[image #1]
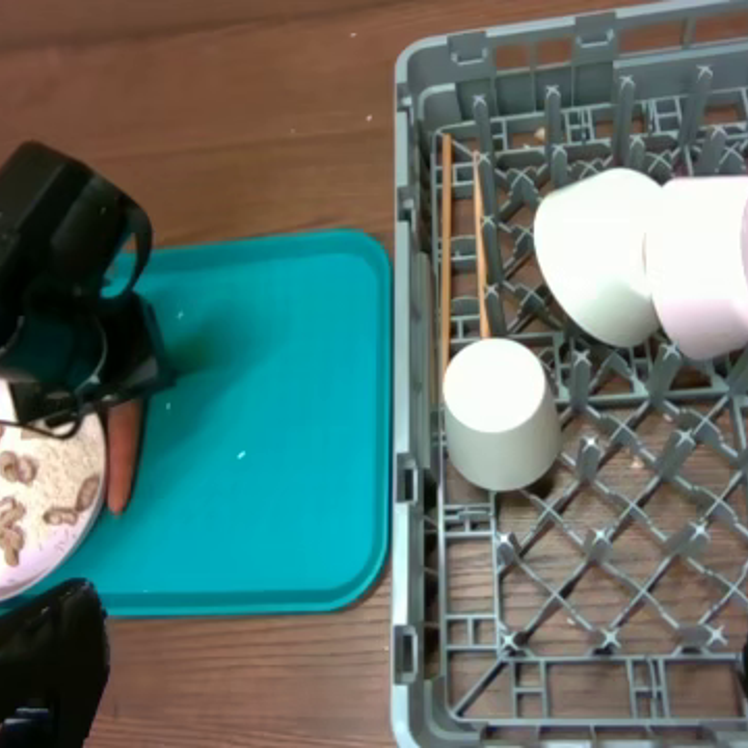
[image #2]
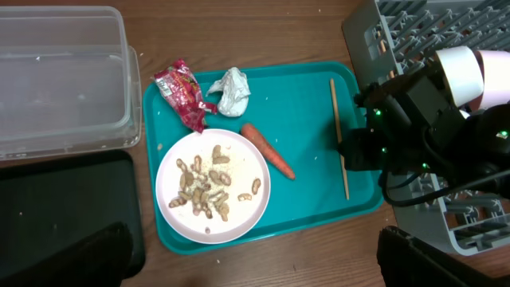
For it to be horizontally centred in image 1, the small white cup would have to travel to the left.
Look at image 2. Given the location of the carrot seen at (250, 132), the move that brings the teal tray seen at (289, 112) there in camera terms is 3 inches left, 2 inches down and 2 inches back.
